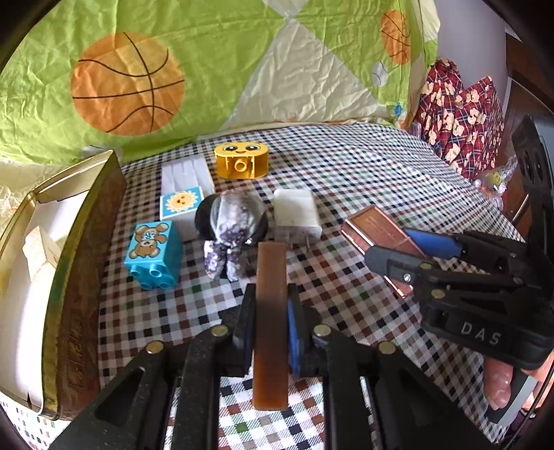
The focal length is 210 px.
Estimate how far from the lens the spot at pixel (251, 321) is.

3.5 inches.

Tell me which of the spot at pixel (247, 244) and the spot at pixel (202, 356) sits nearer to the lens.

The spot at pixel (202, 356).

depth of the spot at pixel (144, 279)

5.0 inches.

please estimate depth for the spot at pixel (383, 264)

4.8 inches.

Which one is closer to the lens, the spot at pixel (125, 324) or the spot at pixel (107, 228), in this image?

The spot at pixel (125, 324).

how far is the spot at pixel (125, 324) from the spot at pixel (107, 228) in real life

4.0 inches.

The spot at pixel (144, 279) is how far from the spot at pixel (247, 244)?

3.1 inches.

